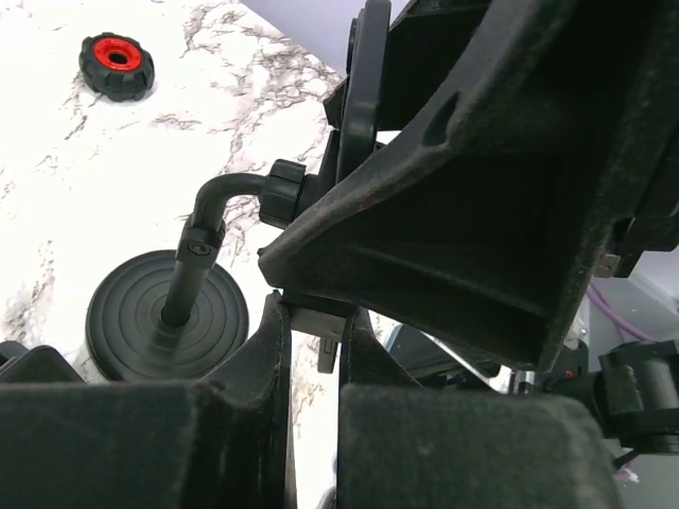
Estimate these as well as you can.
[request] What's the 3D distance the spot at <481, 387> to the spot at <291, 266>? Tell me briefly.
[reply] It comes to 351 millimeters.
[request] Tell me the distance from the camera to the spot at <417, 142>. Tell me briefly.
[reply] 68 millimeters, roughly.
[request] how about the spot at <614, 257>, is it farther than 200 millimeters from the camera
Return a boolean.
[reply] False
